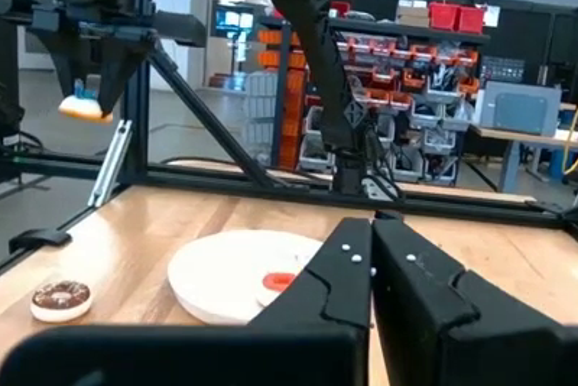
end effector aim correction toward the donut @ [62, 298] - Left by 24.6 cm, down by 21.6 cm
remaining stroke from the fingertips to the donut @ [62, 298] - 24.6 cm
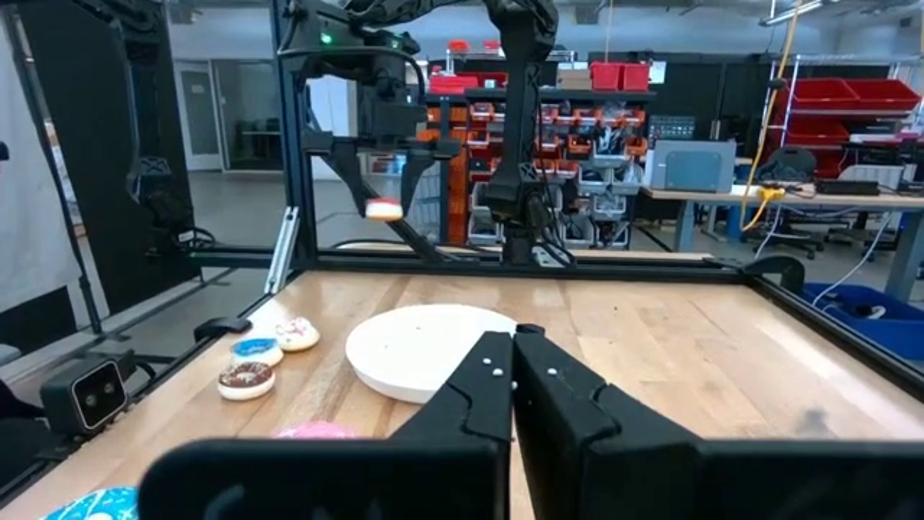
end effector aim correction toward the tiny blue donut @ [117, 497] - Left by 22.0 cm, down by 17.3 cm
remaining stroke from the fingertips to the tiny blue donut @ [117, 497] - 11.4 cm
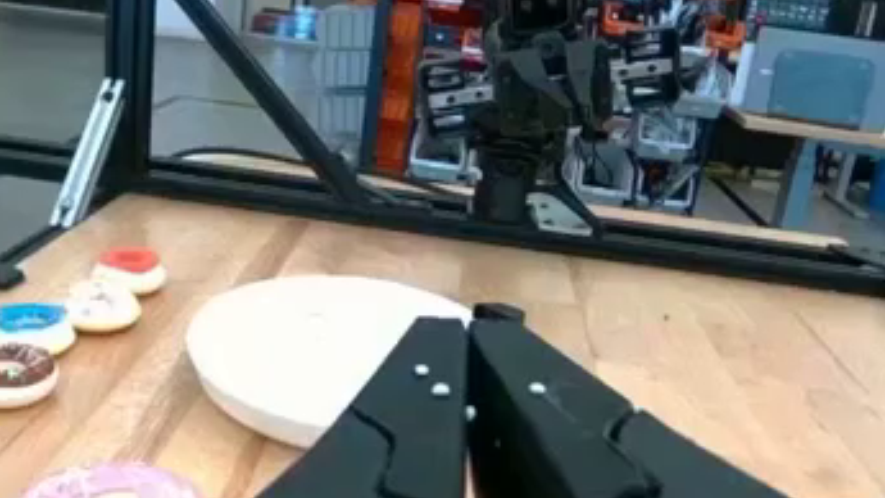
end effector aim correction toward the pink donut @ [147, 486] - Left by 10.7 cm, down by 17.5 cm
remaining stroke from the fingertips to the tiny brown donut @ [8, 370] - 27.9 cm
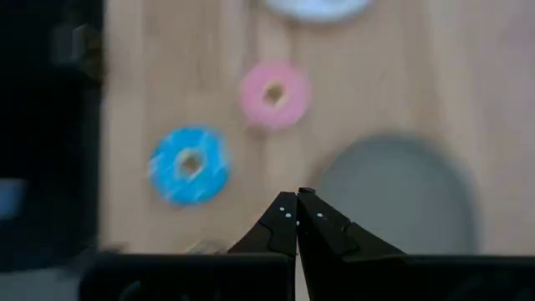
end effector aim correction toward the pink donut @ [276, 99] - Left by 0.3 cm, up by 0.6 cm
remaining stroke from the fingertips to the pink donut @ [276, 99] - 20.6 cm
